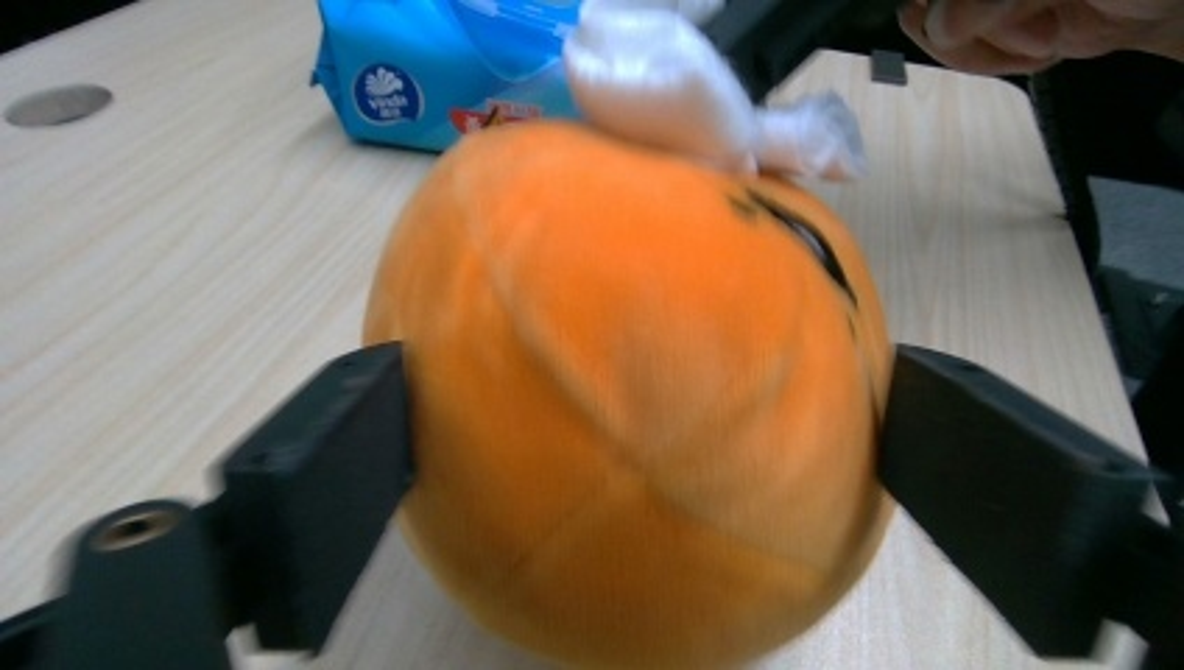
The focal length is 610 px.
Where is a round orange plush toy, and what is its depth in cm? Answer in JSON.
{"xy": [626, 302], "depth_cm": 7.9}
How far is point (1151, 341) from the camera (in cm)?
114.3
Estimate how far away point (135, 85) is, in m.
0.35
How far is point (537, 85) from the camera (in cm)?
25.9
